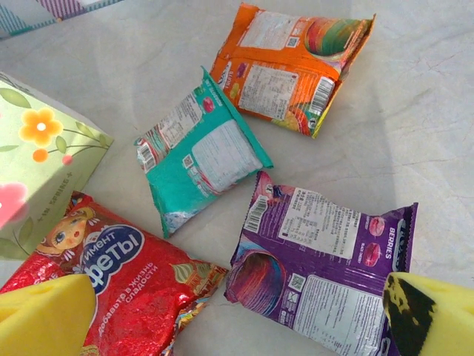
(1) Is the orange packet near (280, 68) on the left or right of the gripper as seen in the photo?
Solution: right
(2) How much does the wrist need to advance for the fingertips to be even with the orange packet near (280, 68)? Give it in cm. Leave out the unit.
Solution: 25.3
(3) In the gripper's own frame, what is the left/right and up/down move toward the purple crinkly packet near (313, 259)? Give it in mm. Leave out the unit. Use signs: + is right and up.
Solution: +62, -87
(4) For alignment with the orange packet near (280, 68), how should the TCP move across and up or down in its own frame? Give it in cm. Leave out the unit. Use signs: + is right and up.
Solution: +4.6, +4.2
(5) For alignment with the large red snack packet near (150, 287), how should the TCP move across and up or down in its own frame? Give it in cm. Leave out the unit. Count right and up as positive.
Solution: -8.0, -13.8
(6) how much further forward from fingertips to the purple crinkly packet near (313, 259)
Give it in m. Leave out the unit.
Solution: 0.111
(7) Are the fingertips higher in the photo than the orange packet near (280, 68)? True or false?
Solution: False
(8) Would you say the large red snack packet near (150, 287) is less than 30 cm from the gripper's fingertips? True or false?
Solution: True
